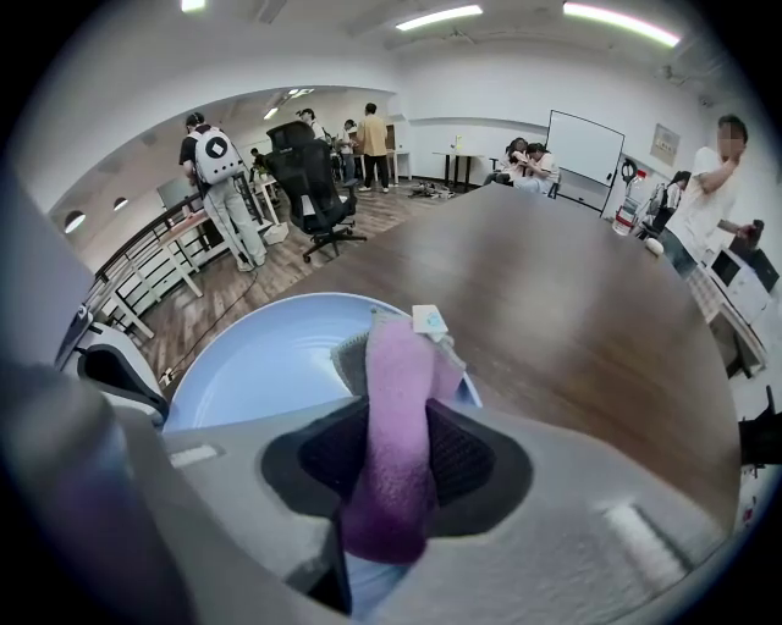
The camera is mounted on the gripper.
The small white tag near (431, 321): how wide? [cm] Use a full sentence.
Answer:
The span of the small white tag near (431, 321) from edge to edge is 2.0cm.
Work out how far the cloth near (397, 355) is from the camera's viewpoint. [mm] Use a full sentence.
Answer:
The estimated depth of the cloth near (397, 355) from the camera is 106mm.
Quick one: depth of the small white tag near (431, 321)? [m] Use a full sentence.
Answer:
Measured from the camera, the small white tag near (431, 321) is 0.116m away.
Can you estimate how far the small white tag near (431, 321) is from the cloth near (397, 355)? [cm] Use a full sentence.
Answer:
The vector from the cloth near (397, 355) to the small white tag near (431, 321) has a length of 3.1cm.
